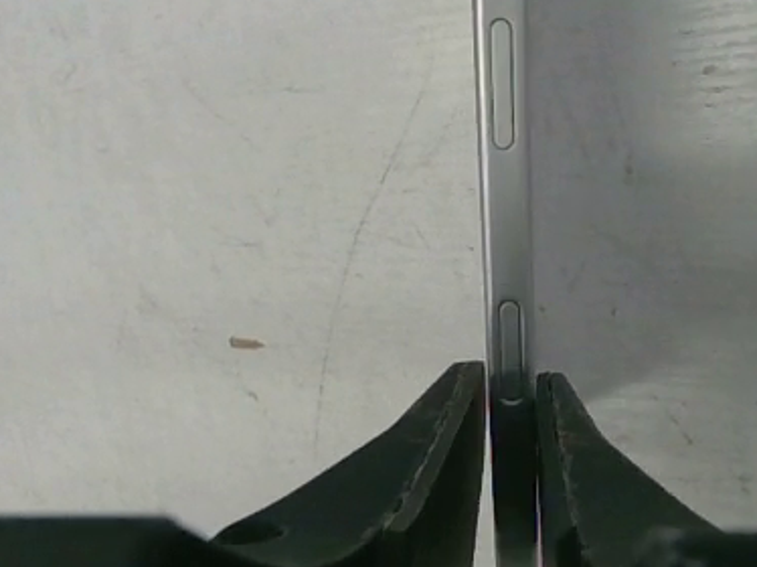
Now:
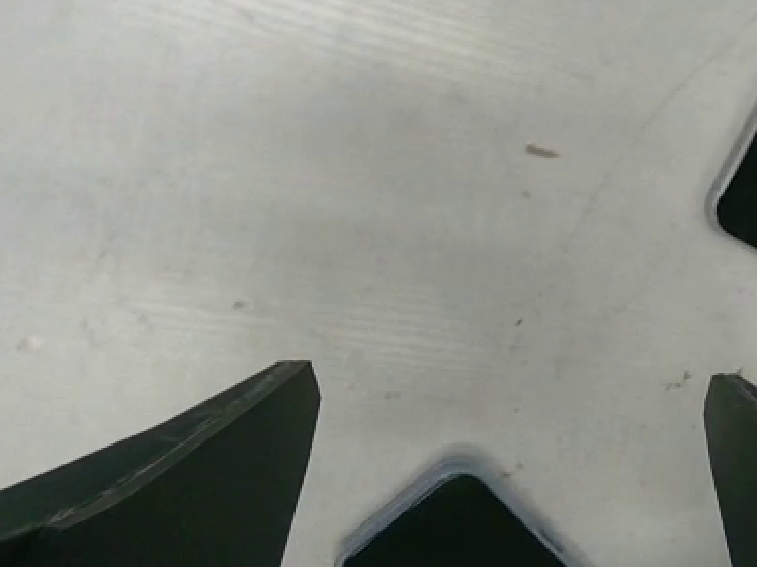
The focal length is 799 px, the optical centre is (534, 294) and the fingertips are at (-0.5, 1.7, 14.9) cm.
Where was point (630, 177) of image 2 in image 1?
[348, 356]
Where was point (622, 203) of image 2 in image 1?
[352, 391]
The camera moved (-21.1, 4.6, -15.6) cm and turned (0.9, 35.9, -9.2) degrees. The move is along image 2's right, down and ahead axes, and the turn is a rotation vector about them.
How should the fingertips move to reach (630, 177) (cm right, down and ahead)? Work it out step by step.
Same point in image 1: (348, 356)
Lens distortion: small
With the camera's turn undone = (348, 356) rotated by (-0.9, -35.9, 9.2) degrees = (-399, 302)
Parallax in x = -399 - 630 = -1029 px
Pixels from centre = -399 - 534 = -933 px
Depth = (focal length · move right - pixels from centre · move ahead) / parallax = (799 · (-21.1) - (-933) · (-15.6)) / (-1029) = (-16858.9 - 14554.8) / (-1029) = -31413.7 / (-1029) = 30.5 cm
Right of the camera = (x - centre x) · depth / focal length = (630 - 534) · 30.5 / 799 = 3.7 cm
Down from the camera = (y - centre y) · depth / focal length = (177 - 294) · 30.5 / 799 = -4.5 cm
Offset = (right, down, depth) - fingertips = (3.7, -4.5, 30.5) - (-0.5, 1.7, 14.9) = (4.2, -6.2, 15.6) cm
Between the fingers? no
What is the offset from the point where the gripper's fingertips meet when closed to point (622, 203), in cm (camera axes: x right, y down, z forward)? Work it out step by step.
Same point in image 1: (352, 391)
Lens distortion: small
With the camera's turn undone = (352, 391) rotated by (-0.9, -35.9, 9.2) degrees = (-401, 355)
Parallax in x = -401 - 622 = -1023 px
Pixels from centre = -401 - 534 = -935 px
Depth = (focal length · move right - pixels from centre · move ahead) / parallax = (799 · (-21.1) - (-935) · (-15.6)) / (-1023) = (-16858.9 - 14586) / (-1023) = -31444.9 / (-1023) = 30.7 cm
Right of the camera = (x - centre x) · depth / focal length = (622 - 534) · 30.7 / 799 = 3.4 cm
Down from the camera = (y - centre y) · depth / focal length = (203 - 294) · 30.7 / 799 = -3.5 cm
Offset = (right, down, depth) - fingertips = (3.4, -3.5, 30.7) - (-0.5, 1.7, 14.9) = (3.9, -5.2, 15.8) cm
Between the fingers? no
